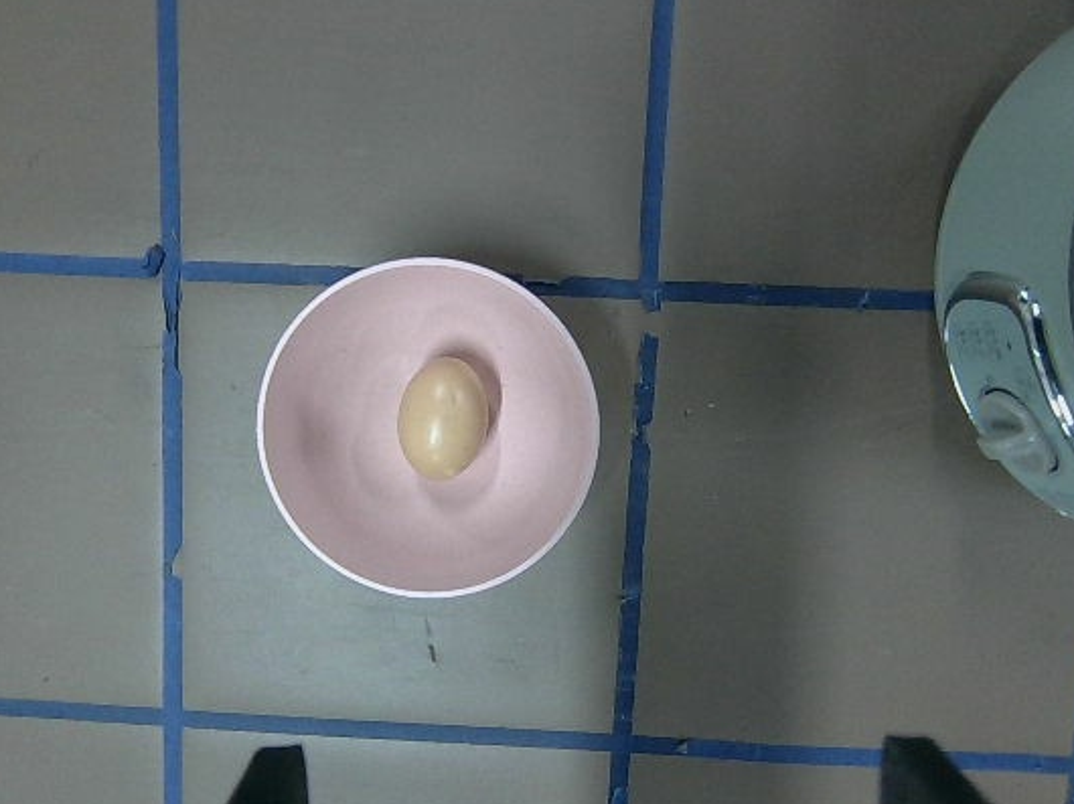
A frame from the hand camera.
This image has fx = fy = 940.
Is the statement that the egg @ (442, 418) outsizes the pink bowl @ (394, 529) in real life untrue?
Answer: Yes.
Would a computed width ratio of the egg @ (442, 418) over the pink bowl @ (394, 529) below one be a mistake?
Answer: No.
